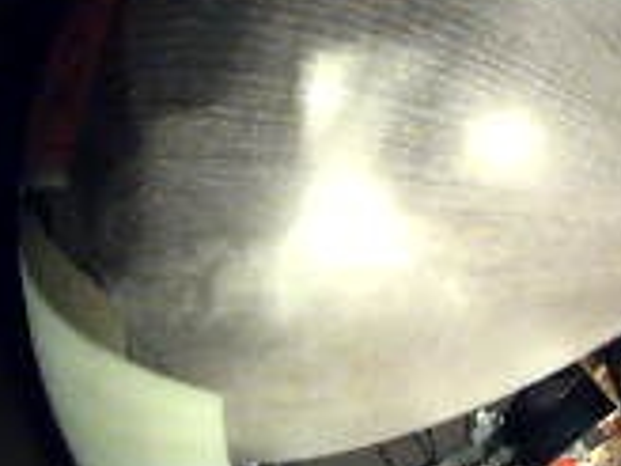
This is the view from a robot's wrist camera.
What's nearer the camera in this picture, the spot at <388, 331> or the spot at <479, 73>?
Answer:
the spot at <479, 73>
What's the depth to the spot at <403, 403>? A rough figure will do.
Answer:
roughly 17 centimeters
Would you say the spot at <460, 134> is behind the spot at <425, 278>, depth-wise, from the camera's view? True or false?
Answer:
false
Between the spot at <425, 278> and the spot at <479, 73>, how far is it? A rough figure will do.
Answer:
roughly 8 centimeters
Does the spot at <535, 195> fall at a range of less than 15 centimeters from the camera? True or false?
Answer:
true
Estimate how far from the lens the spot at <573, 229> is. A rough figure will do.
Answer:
roughly 10 centimeters
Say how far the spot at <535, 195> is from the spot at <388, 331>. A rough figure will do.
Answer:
roughly 9 centimeters
